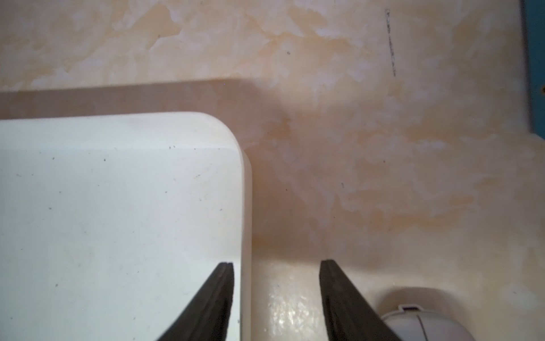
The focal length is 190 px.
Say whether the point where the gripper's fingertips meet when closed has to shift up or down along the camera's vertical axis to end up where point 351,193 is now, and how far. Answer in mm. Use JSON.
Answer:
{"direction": "up", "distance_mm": 36}

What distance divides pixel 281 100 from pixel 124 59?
12.8 centimetres

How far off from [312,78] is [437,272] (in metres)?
0.137

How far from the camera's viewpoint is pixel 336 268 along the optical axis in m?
0.085

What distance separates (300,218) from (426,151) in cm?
8.8

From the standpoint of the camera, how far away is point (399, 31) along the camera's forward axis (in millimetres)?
125

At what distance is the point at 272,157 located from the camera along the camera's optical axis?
0.130 meters

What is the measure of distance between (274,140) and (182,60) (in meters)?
0.091

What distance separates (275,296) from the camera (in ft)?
0.411

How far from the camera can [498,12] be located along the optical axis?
0.118 m

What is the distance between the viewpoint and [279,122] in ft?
0.430

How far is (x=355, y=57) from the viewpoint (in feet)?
0.417

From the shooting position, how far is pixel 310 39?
13.2cm

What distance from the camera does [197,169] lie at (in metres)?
0.135

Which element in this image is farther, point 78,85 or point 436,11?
point 78,85

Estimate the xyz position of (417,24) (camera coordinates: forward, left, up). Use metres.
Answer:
(0.123, -0.094, 0.087)

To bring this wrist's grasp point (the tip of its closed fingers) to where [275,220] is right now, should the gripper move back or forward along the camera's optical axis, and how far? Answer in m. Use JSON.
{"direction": "forward", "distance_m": 0.033}

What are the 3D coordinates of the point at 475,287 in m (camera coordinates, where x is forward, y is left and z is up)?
(0.112, -0.119, -0.065)

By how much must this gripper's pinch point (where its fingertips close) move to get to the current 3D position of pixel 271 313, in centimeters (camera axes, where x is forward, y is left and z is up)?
(3.0, 0.1, -3.8)

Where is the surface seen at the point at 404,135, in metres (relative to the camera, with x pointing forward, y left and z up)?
(0.121, -0.084, 0.020)

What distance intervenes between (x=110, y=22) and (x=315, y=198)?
8.08 inches

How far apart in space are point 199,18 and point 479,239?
9.09 inches

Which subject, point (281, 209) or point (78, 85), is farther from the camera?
point (78, 85)

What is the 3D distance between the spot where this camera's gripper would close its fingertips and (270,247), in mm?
32
